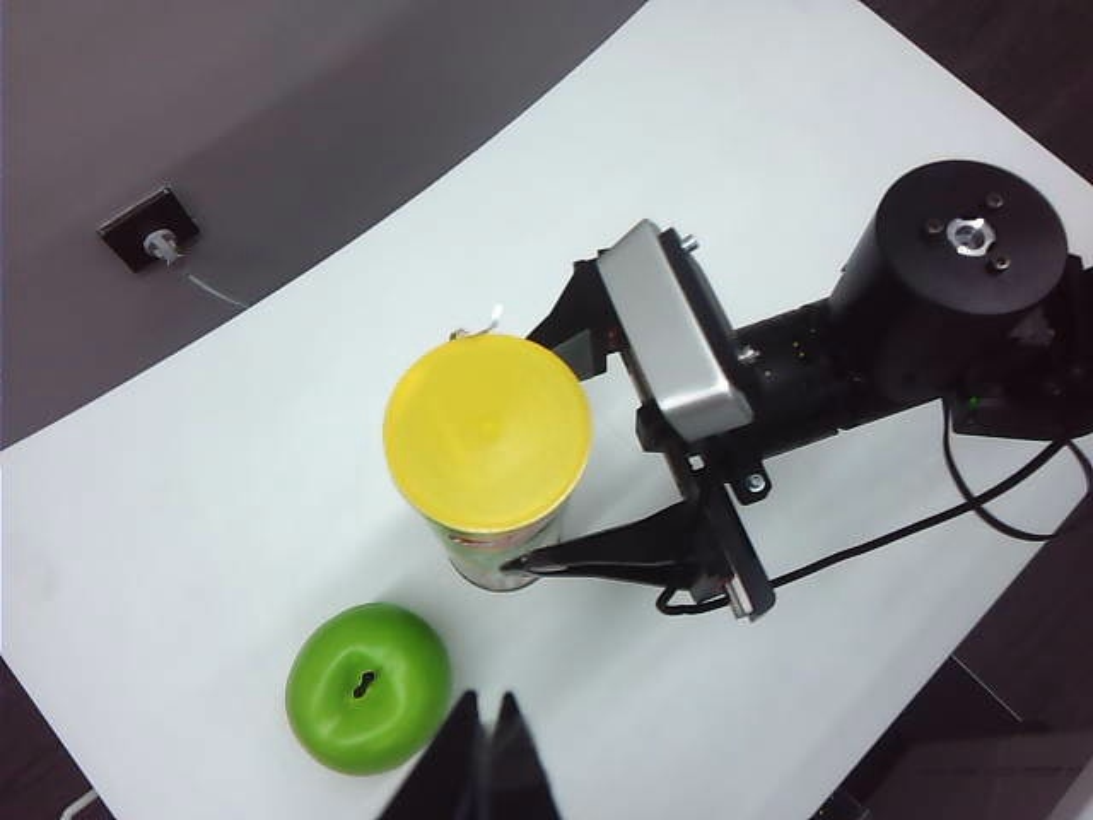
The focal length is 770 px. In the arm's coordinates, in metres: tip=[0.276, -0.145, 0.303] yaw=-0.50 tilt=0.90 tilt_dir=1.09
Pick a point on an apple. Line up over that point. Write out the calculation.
Apple: pixel (368, 687)
Where the gripper would land: (557, 735)
Gap right in the image ~ -0.089 m
Gap up in the image ~ 0.020 m
Image right, in the arm's axes = (cos(yaw), sin(yaw)) = (cos(-0.50), sin(-0.50)) = (0.878, -0.479)
Image up, in the arm's axes = (-sin(yaw), cos(yaw)) = (0.479, 0.878)
Move = gap right * image right + gap up * image up = -0.089 * (0.878, -0.479) + 0.020 * (0.479, 0.878) = (-0.069, 0.060) m
New position = tip + move = (0.276, -0.145) + (-0.069, 0.060) = (0.207, -0.085) m
Length of the move = sqrt((-0.069)**2 + 0.060**2) = 0.091 m
Already lined up (within 0.02 m)? 0.091 >= 0.02, so no
